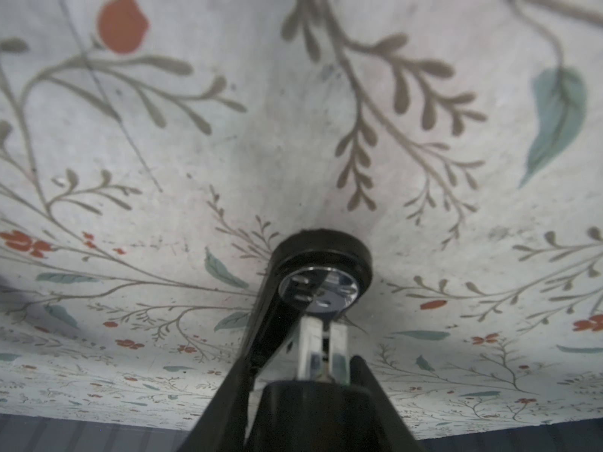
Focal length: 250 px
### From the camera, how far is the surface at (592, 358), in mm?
155 mm

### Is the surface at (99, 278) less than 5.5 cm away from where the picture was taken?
no

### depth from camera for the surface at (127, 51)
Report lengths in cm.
4.9 cm

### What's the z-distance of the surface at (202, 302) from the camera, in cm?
12.0 cm

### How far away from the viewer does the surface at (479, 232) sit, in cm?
8.2 cm

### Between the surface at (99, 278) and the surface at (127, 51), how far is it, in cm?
9.5 cm

